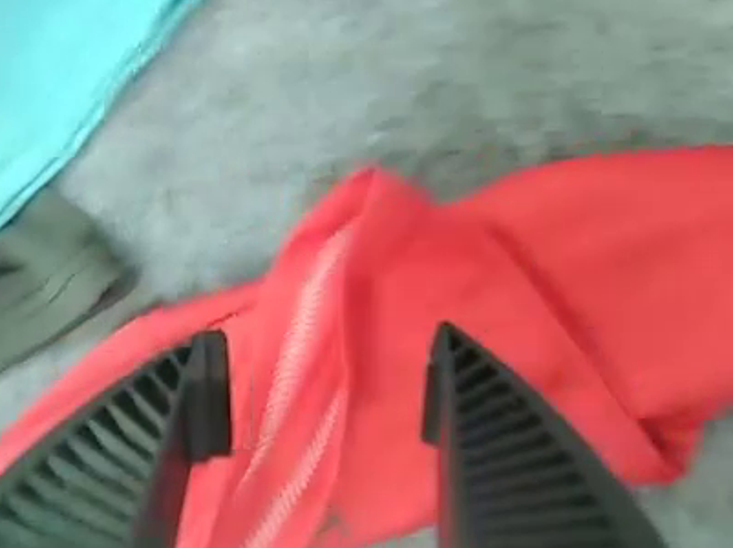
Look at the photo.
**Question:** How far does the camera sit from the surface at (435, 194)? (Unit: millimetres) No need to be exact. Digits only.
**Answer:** 292

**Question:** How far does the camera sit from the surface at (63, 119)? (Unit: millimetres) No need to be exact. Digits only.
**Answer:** 290

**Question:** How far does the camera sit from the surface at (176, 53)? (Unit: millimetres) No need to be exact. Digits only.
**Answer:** 295

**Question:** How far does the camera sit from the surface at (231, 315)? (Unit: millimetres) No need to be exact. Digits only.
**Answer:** 268

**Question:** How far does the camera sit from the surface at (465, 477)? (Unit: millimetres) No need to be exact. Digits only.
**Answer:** 100

